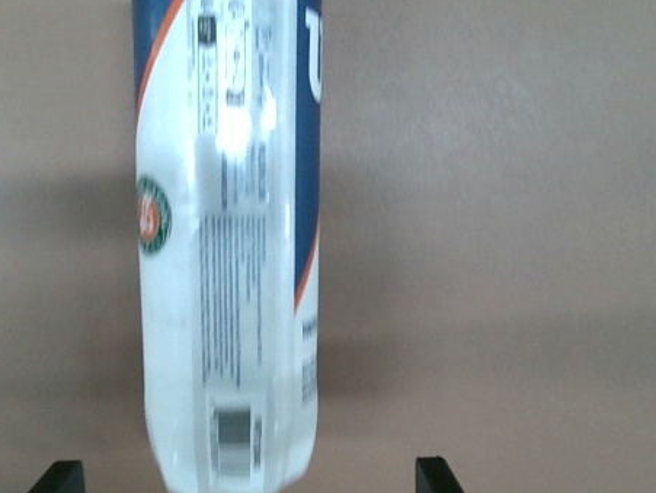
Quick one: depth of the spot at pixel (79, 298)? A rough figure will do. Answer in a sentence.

Along the camera's viewing axis, the spot at pixel (79, 298) is 28 cm out.

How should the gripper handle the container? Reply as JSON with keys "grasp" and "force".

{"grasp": "across its narrow sides", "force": "gentle"}

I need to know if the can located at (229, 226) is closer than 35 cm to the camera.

yes

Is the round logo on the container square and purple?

No, the logo is round, with a green ring and an orange center.

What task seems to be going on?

Picking up a container

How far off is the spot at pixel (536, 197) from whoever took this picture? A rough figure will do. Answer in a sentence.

From the lens, the spot at pixel (536, 197) is about 27 cm away.

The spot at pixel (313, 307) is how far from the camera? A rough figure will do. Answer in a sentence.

The spot at pixel (313, 307) has a depth from the camera of 22 cm.

